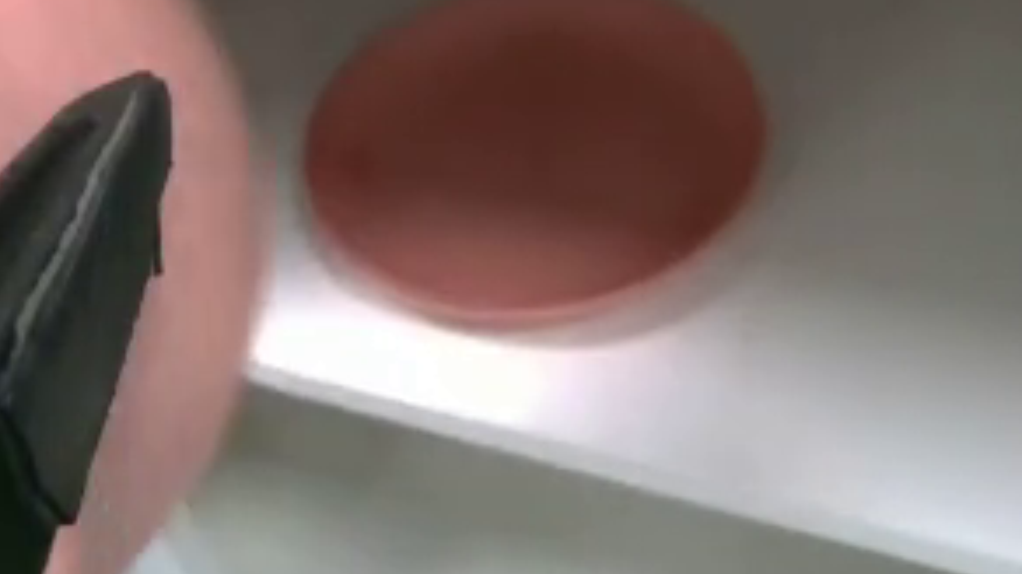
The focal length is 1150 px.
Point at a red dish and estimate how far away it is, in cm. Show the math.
Location: (540, 127)
Edges: (311, 191), (763, 116)
Size in the image = √((763 − 311)² + (191 − 116)²) = 458 px
Actual size ≈ 17.2 cm
Distance = focal length × actual size ÷ size in the image = 1150 × 17.2 ÷ 458 = 43.2 cm
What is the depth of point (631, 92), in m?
0.44
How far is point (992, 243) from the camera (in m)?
0.41
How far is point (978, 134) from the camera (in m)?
0.45
